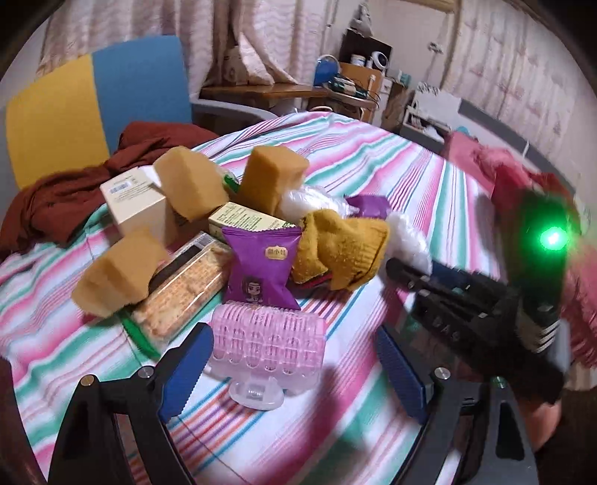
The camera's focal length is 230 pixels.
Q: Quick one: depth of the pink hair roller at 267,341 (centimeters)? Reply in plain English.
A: From where the picture was taken, the pink hair roller at 267,341 is about 11.6cm away.
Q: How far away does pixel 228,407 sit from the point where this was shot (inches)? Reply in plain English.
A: The distance between the lens and pixel 228,407 is 4.4in.
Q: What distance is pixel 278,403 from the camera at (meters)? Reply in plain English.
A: The camera is separated from pixel 278,403 by 0.110m.
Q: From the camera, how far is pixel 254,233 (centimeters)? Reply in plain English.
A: Pixel 254,233 lies at roughly 16.0cm from the camera.
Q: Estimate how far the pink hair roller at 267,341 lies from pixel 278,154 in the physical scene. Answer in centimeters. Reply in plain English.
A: The vector from pixel 278,154 to the pink hair roller at 267,341 has a length of 15.3cm.
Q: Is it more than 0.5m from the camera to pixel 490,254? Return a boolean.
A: False
